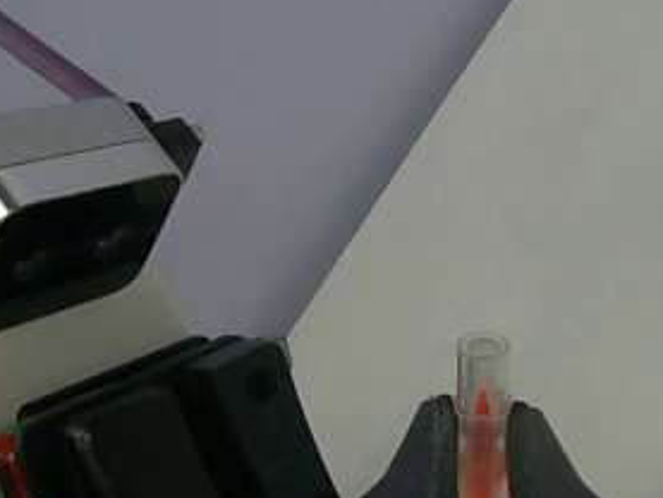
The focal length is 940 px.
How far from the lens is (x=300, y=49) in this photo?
789mm

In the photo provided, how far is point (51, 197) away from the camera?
0.604ft

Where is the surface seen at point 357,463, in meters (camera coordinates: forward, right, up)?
(0.601, 0.017, -0.138)

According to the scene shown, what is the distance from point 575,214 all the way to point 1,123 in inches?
17.38

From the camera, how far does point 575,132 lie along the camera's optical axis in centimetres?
63.1

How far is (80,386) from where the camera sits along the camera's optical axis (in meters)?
0.21

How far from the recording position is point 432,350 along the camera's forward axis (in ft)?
2.00

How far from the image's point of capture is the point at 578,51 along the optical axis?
69.3 cm

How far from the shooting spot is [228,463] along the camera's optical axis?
211 millimetres

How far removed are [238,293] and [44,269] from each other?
0.60 m

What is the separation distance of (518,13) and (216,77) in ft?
0.85

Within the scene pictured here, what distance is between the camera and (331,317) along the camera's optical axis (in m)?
0.74

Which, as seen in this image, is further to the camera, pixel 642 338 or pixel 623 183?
pixel 623 183

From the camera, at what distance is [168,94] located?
2.449ft

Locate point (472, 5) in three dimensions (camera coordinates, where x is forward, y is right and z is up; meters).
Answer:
(0.855, 0.129, 0.220)

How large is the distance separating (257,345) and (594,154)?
0.43 metres

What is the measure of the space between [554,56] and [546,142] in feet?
0.33

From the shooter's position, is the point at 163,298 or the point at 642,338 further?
the point at 642,338

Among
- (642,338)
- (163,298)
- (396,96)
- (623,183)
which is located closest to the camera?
(163,298)

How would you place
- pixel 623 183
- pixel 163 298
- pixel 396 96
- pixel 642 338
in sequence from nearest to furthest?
1. pixel 163 298
2. pixel 642 338
3. pixel 623 183
4. pixel 396 96

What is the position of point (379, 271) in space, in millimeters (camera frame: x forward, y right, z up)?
(723, 38, -18)

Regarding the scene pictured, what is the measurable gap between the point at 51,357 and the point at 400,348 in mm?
445
